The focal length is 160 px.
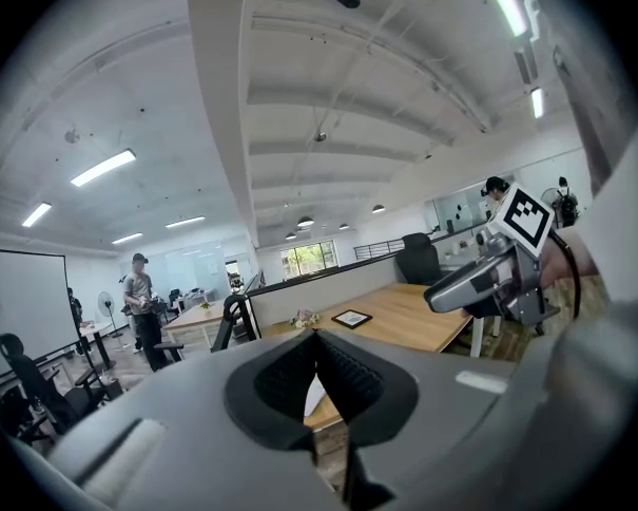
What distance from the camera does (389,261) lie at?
140.4cm

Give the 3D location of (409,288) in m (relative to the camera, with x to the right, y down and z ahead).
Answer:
(0.716, 0.263, 1.142)

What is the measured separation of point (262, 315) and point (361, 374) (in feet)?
3.598

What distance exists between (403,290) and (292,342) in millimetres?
1262

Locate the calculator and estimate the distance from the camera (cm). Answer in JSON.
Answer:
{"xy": [312, 395], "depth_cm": 37.7}

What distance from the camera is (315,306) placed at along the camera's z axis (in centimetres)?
113.5

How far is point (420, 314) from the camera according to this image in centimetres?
73.4

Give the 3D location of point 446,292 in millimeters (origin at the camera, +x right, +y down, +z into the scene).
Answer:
(152, 45, 157)

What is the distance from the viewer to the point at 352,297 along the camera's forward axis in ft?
4.064

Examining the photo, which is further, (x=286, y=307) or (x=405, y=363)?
(x=286, y=307)

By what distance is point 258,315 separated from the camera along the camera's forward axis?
3.318 feet

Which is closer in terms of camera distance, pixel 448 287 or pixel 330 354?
pixel 330 354

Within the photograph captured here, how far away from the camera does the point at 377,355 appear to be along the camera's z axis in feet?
0.224

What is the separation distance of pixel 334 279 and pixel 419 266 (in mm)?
858

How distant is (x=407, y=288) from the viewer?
115.3 centimetres

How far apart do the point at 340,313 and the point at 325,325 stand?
0.585 ft

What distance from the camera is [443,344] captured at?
470mm

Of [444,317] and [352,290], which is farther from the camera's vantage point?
[352,290]
